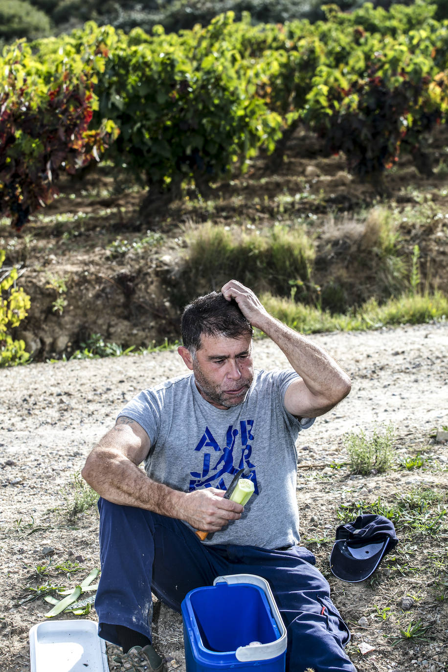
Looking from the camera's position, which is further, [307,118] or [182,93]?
[307,118]

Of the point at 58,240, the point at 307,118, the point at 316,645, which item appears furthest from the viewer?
the point at 307,118

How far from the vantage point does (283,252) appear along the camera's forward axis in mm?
7523

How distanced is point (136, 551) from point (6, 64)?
17.7 feet

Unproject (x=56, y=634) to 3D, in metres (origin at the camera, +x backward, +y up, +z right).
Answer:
(-2.58, -1.14, -0.64)

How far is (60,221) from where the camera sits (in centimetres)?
896

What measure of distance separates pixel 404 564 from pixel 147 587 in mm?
1188

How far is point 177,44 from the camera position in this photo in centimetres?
950

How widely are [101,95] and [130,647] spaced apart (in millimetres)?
7049

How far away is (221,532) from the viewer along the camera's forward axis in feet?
8.57

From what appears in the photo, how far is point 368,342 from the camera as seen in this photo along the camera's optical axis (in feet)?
20.1

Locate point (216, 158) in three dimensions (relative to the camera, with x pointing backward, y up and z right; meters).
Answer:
(-8.79, 2.32, -0.10)

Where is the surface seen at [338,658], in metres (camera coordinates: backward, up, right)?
(-2.26, -1.08, 0.38)

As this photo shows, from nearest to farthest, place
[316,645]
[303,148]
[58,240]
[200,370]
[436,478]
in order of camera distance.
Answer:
1. [316,645]
2. [200,370]
3. [436,478]
4. [58,240]
5. [303,148]

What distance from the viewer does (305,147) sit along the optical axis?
41.0ft

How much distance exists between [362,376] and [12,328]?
11.6 feet

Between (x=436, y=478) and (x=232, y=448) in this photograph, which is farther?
(x=436, y=478)

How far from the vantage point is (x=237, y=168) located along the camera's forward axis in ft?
36.9

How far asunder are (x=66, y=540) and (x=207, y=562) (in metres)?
0.95

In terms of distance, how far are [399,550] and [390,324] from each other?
394 centimetres

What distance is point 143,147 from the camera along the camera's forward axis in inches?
331

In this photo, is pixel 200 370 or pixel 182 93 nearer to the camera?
pixel 200 370

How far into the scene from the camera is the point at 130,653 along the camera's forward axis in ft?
7.73
